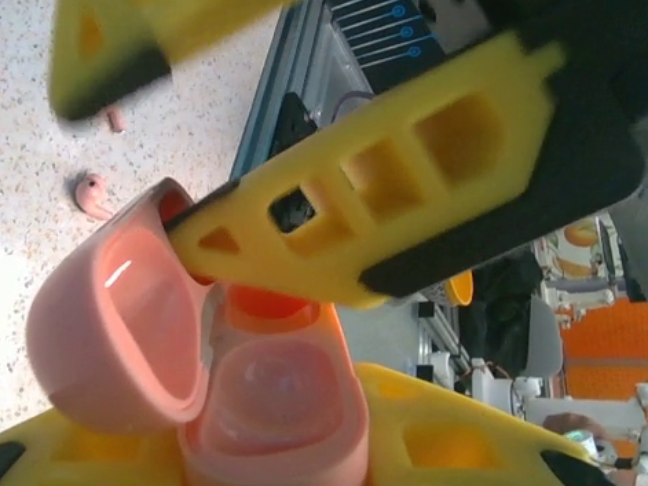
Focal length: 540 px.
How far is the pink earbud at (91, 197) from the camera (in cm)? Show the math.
Actual size ≈ 2.7 cm
Opposite edges: (86, 176), (96, 217)
Size in the image = √((96 - 86)² + (217 - 176)²) = 42 px
Depth = focal length × actual size / size in the image = 540 × 2.7 / 42 = 34.7 cm
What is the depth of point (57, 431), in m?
0.06
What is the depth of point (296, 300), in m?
0.08
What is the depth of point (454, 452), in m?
0.07
